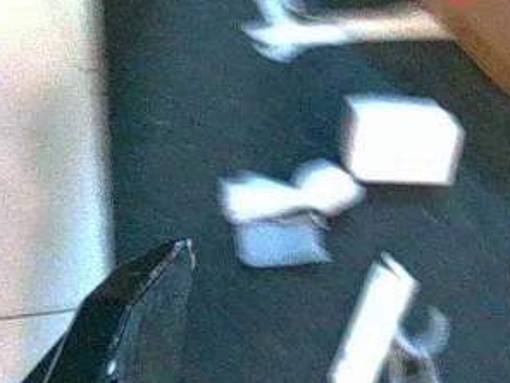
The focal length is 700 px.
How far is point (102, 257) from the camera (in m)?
0.713
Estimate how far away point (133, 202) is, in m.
0.726
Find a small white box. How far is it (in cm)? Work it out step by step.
Pixel: (398, 138)
Edges: (399, 183), (404, 97)
Size in the image = √((404 − 399)² + (183 − 97)²) = 86 px
True size ≈ 9.5 cm
Depth = focal length × true size ÷ size in the image = 700 × 9.5 ÷ 86 = 77.3 cm
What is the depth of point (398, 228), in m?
0.773
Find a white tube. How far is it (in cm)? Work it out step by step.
Pixel: (386, 294)
Edges: (345, 334), (388, 353)
Size in the image = √((388 − 345)² + (353 − 334)²) = 47 px
True size ≈ 4.8 cm
Depth = focal length × true size ÷ size in the image = 700 × 4.8 ÷ 47 = 71.5 cm
